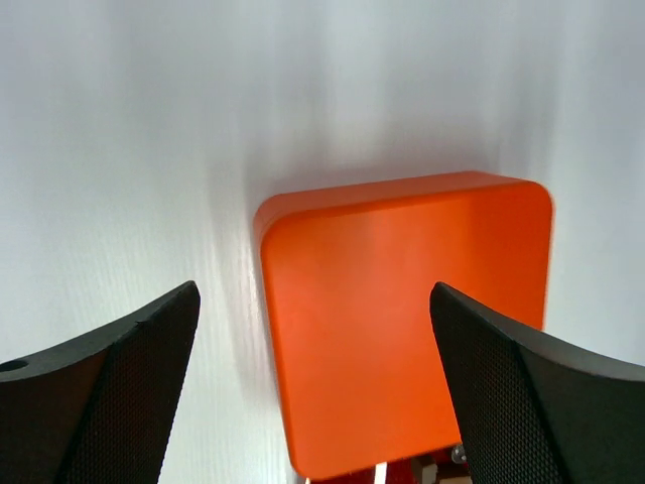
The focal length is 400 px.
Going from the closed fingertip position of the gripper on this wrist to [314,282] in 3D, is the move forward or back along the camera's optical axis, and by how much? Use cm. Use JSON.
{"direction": "forward", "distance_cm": 7.0}

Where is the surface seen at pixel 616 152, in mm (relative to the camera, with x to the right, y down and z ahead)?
(237, -74, 317)

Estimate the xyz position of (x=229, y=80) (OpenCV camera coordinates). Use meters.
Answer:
(-0.057, -0.100, 0.239)

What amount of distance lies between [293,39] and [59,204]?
0.174m

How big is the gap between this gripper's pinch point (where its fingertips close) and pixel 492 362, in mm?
69

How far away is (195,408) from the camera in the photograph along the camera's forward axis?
295 millimetres

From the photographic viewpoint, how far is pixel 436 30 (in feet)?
0.849

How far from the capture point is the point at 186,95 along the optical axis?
23.6 cm

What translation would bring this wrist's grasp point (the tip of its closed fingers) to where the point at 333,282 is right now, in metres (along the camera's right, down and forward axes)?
(0.009, 0.003, 0.072)

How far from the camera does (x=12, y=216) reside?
0.233m

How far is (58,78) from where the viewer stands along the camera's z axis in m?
0.220

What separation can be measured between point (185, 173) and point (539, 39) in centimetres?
26.1

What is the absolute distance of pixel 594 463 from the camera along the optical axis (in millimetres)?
67

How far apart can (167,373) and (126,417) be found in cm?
2.5

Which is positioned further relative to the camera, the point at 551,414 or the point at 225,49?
the point at 225,49

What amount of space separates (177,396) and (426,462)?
0.290 m

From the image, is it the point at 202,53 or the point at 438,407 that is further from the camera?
the point at 438,407

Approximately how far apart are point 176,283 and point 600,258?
1.149ft

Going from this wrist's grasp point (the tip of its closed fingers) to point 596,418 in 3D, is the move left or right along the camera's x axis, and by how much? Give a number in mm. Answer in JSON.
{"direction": "right", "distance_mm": 47}

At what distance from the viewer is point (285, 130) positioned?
255 millimetres

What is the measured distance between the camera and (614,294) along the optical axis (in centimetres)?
35.8

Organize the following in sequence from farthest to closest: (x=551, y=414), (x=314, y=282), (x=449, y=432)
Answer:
(x=449, y=432)
(x=314, y=282)
(x=551, y=414)

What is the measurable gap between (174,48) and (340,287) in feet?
0.552

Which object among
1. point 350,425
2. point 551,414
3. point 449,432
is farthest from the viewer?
point 449,432

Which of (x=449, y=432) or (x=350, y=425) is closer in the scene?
(x=350, y=425)

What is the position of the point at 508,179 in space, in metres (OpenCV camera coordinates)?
(0.115, -0.040, 0.245)

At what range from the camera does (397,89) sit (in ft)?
0.865
